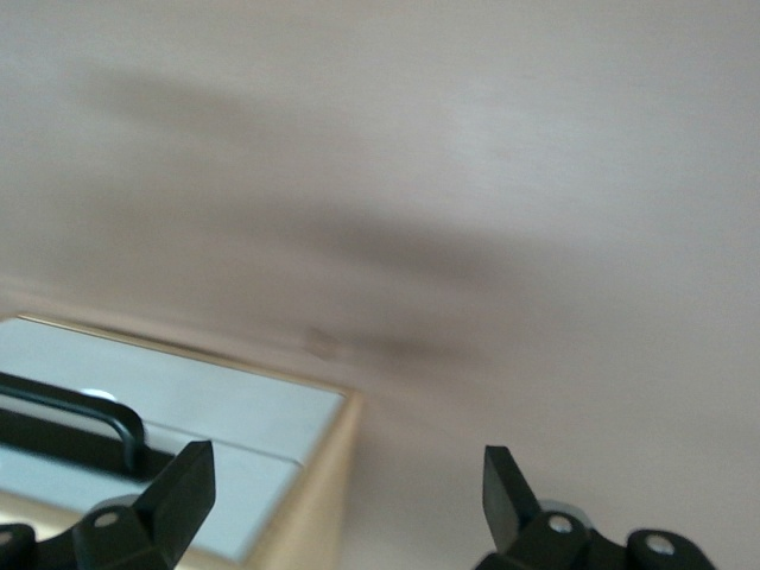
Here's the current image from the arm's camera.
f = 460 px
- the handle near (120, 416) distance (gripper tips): 0.165 metres
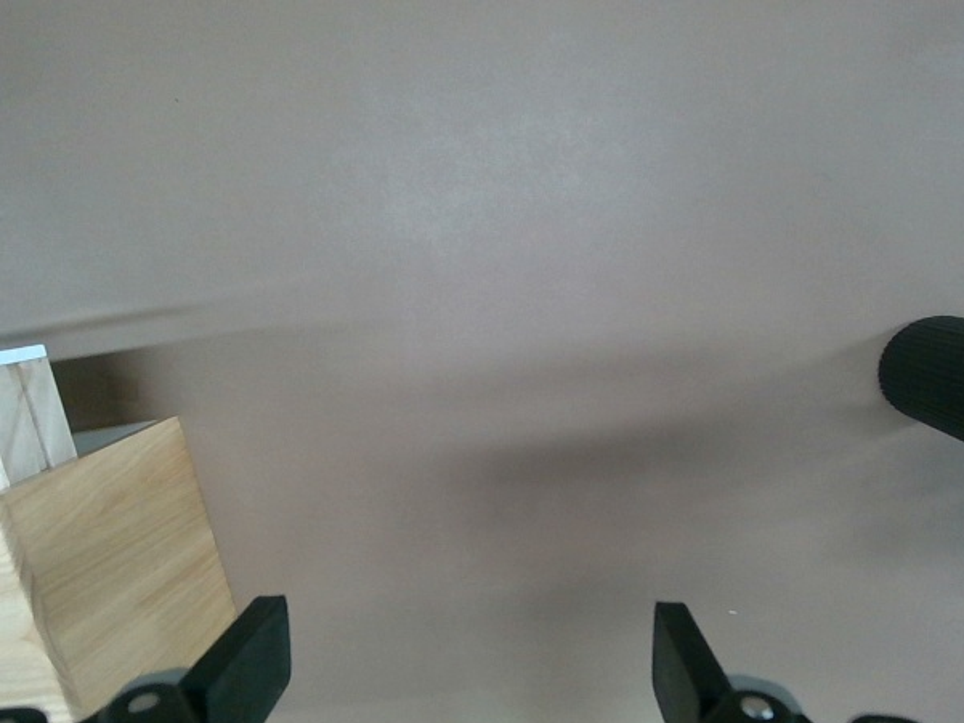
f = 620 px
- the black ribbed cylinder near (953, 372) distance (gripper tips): 0.445 metres
